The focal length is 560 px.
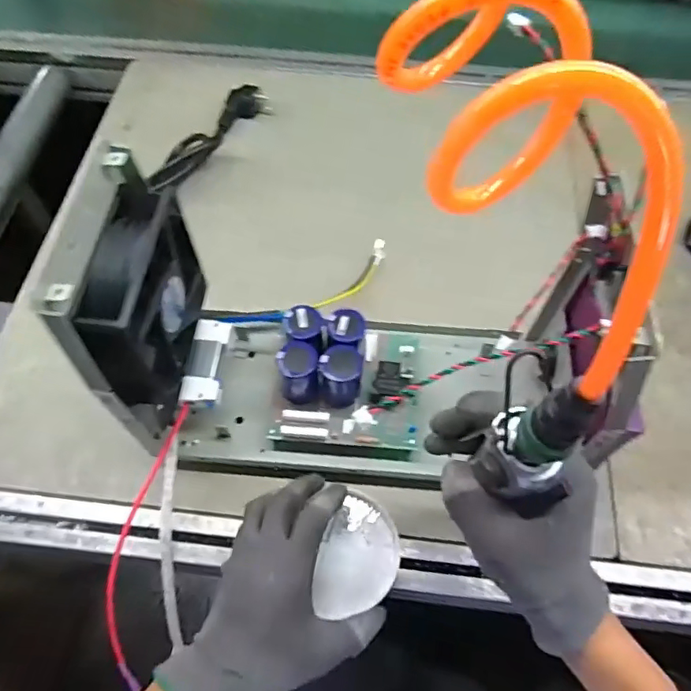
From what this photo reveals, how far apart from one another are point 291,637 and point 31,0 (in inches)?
44.49

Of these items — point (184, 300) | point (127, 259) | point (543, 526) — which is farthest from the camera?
point (184, 300)

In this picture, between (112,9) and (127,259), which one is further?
(112,9)

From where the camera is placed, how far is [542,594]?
31.1 cm

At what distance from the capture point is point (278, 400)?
0.506m

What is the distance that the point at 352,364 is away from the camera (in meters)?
0.465

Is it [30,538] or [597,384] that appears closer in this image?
[597,384]

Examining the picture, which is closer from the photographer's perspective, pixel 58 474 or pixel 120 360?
pixel 120 360

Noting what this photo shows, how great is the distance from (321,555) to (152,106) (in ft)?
2.068

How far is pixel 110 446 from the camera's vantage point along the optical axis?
51.5cm

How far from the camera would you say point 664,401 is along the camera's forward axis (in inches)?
21.12

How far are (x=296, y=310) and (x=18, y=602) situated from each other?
2.448 ft

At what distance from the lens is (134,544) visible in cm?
47.5

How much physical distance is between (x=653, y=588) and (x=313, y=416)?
0.311 m

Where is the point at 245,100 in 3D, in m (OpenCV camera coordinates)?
(-0.127, -0.313, 0.718)

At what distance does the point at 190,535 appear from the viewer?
474 mm

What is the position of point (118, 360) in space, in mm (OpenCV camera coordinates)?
(-147, 9, 364)

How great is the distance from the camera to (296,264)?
0.628m

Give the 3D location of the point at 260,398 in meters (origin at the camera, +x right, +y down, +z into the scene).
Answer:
(-0.079, 0.050, 0.525)

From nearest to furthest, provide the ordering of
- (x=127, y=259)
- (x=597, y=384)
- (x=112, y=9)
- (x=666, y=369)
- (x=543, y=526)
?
1. (x=597, y=384)
2. (x=543, y=526)
3. (x=127, y=259)
4. (x=666, y=369)
5. (x=112, y=9)

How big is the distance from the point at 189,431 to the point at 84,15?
910 mm

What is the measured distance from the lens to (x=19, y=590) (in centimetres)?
88.0

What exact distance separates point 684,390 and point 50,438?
1.978ft
